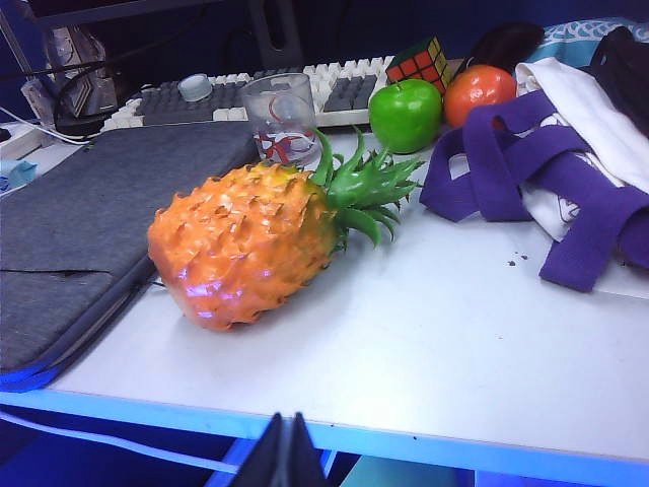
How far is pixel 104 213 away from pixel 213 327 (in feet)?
0.779

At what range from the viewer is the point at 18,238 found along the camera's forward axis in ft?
1.508

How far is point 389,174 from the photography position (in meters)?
0.372

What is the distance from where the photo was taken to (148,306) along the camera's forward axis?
0.369 meters

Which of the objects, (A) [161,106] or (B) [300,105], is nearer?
(B) [300,105]

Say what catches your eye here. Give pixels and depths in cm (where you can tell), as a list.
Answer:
- glass [281, 116]
- keyboard [228, 97]: 66.6 cm
- green apple [407, 114]: 48.6 cm
- pineapple [247, 245]: 29.1 cm
- gray bag [81, 233]: 44.9 cm

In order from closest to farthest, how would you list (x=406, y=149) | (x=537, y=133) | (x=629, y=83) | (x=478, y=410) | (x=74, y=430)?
(x=478, y=410) < (x=74, y=430) < (x=537, y=133) < (x=629, y=83) < (x=406, y=149)

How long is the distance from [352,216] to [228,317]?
122 mm

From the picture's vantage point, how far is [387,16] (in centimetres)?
65.7

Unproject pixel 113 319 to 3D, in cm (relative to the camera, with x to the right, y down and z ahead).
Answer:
(-17.1, 6.0, 36.4)

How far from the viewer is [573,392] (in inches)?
9.74

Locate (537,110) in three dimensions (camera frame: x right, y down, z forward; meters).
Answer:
(0.174, -0.110, 0.388)

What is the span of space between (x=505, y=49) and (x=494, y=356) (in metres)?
0.399

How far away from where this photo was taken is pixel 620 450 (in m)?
0.218

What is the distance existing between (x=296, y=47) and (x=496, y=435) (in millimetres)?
611

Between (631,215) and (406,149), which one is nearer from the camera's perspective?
(631,215)

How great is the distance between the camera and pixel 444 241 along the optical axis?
0.377 metres

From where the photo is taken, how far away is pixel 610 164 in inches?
12.93
